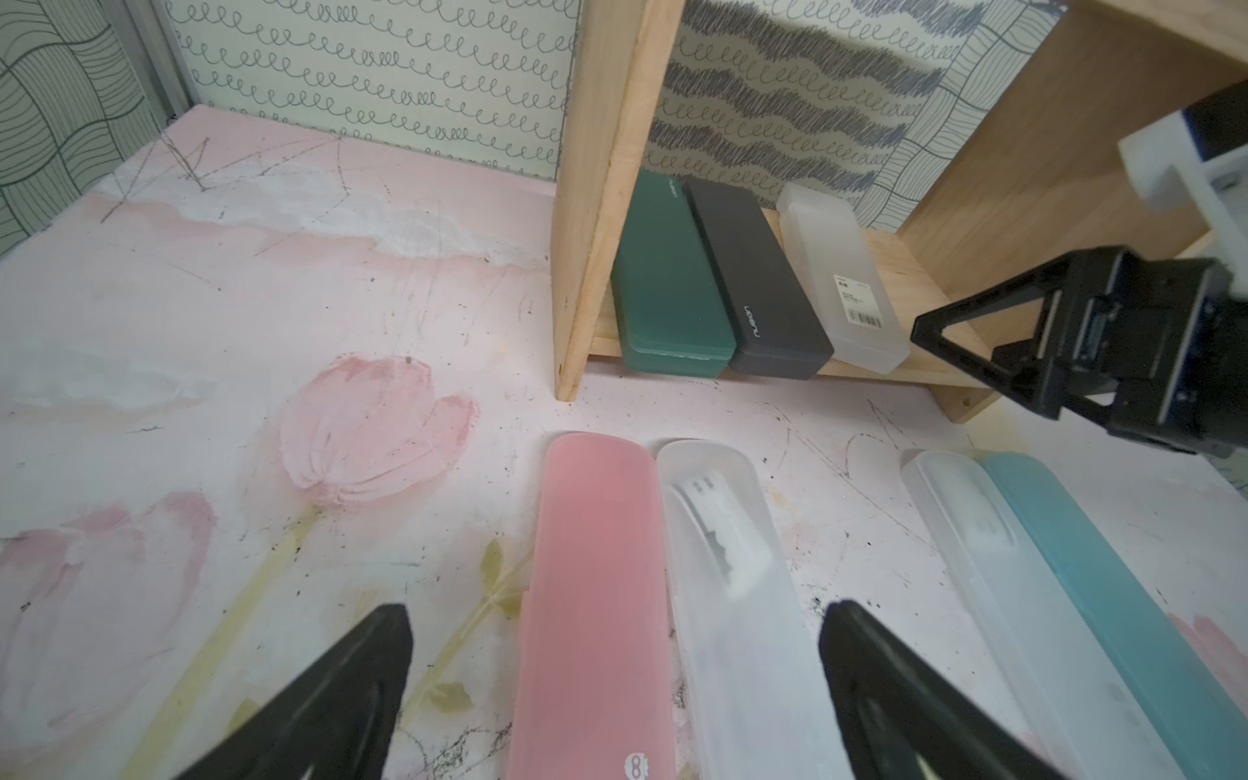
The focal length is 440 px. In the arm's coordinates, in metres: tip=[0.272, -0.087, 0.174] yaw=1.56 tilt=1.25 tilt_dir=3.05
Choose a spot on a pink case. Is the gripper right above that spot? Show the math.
Pink case: pixel (591, 724)
Going straight down, the gripper lands at: (544, 731)
Offset right in the image ≈ 0.021 m
Offset up in the image ≈ 0.002 m
Image right, in the arm's axes = (cos(yaw), sin(yaw)) = (cos(1.56), sin(1.56)) = (0.011, 1.000)
Image up, in the arm's axes = (-sin(yaw), cos(yaw)) = (-1.000, 0.011)
Move = offset right × image right + offset up × image up = 0.021 × (0.011, 1.000) + 0.002 × (-1.000, 0.011) = (-0.002, 0.021) m
Goal = tip + move = (0.272, -0.087) + (-0.002, 0.021) = (0.270, -0.066) m
Distance to move = √((-0.002)² + 0.021²) = 0.021 m
Lined up (within 0.02 m)? 0.021 ≥ 0.02, so no
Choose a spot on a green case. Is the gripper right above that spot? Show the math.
Green case: pixel (678, 337)
Going straight down, the gripper lands at: (544, 731)
Offset right in the image ≈ 0.052 m
Offset up in the image ≈ 0.171 m
Image right, in the arm's axes = (cos(yaw), sin(yaw)) = (cos(1.56), sin(1.56)) = (0.011, 1.000)
Image up, in the arm's axes = (-sin(yaw), cos(yaw)) = (-1.000, 0.011)
Move = offset right × image right + offset up × image up = 0.052 × (0.011, 1.000) + 0.171 × (-1.000, 0.011) = (-0.170, 0.054) m
Goal = tip + move = (0.272, -0.087) + (-0.170, 0.054) = (0.102, -0.033) m
Distance to move = √((-0.170)² + 0.054²) = 0.178 m
Lined up (within 0.02 m)? 0.178 ≥ 0.02, so no
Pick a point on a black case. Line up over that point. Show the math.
Black case: pixel (782, 339)
Going straight down, the gripper lands at: (544, 731)
Offset right in the image ≈ 0.125 m
Offset up in the image ≈ 0.185 m
Image right, in the arm's axes = (cos(yaw), sin(yaw)) = (cos(1.56), sin(1.56)) = (0.011, 1.000)
Image up, in the arm's axes = (-sin(yaw), cos(yaw)) = (-1.000, 0.011)
Move = offset right × image right + offset up × image up = 0.125 × (0.011, 1.000) + 0.185 × (-1.000, 0.011) = (-0.184, 0.127) m
Goal = tip + move = (0.272, -0.087) + (-0.184, 0.127) = (0.088, 0.040) m
Distance to move = √((-0.184)² + 0.127²) = 0.224 m
Lined up before the move (within 0.02 m)? 0.224 ≥ 0.02, so no
